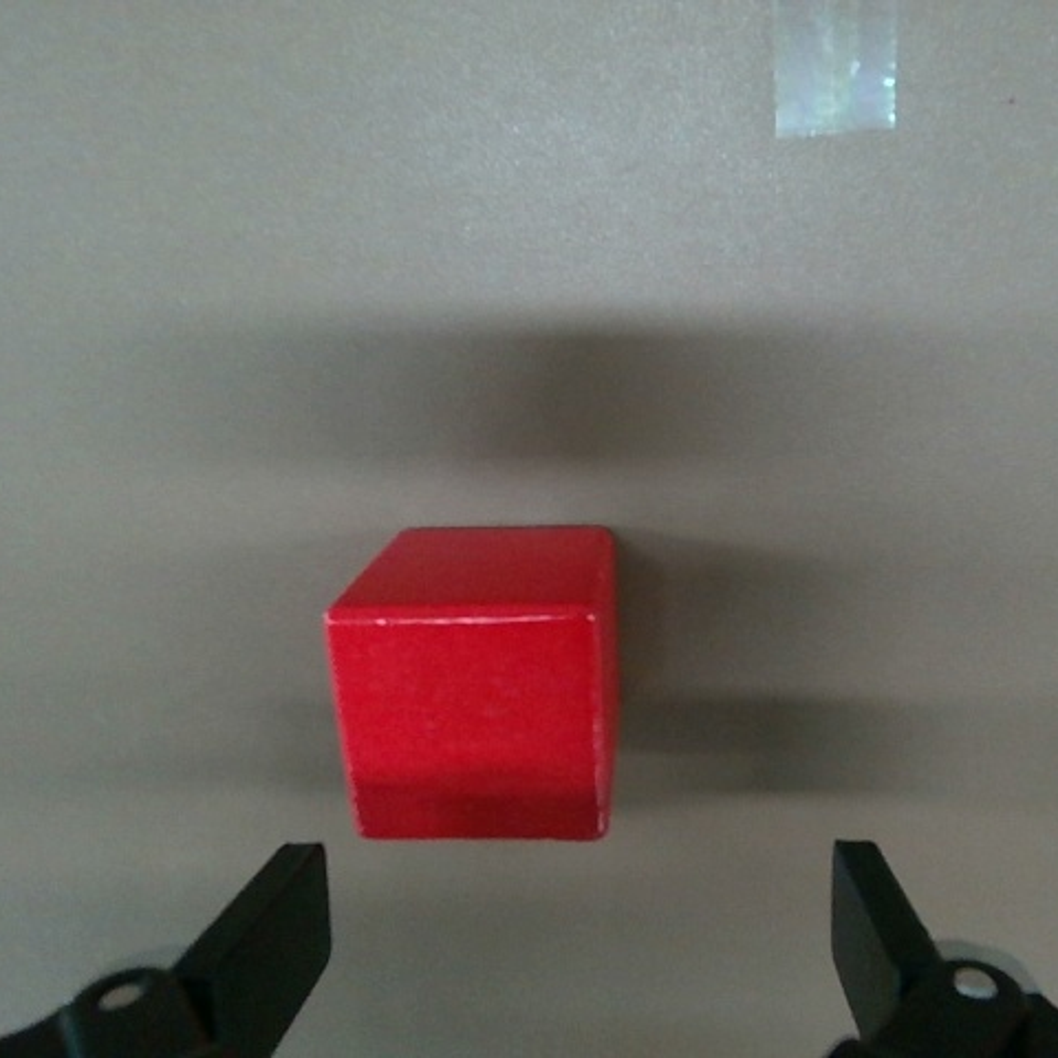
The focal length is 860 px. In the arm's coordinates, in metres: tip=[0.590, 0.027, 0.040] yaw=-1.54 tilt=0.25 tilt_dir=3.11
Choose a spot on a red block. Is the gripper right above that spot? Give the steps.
Red block: at (474, 640)
Spot straight below the gripper: (581, 856)
Error right in the image ≈ -0.018 m
Error up in the image ≈ 0.046 m
Image right, in the arm's axes = (cos(yaw), sin(yaw)) = (cos(-1.54), sin(-1.54)) = (0.031, -1.000)
Image up, in the arm's axes = (-sin(yaw), cos(yaw)) = (1.000, 0.031)
Move = error right × image right + error up × image up = -0.018 × (0.031, -1.000) + 0.046 × (1.000, 0.031) = (0.045, 0.019) m
Target = tip + move = (0.590, 0.027) + (0.045, 0.019) = (0.635, 0.046) m
Length of the move = √(0.045² + 0.019²) = 0.049 m
Lined up (within 0.02 m)? 0.049 ≥ 0.02, so no
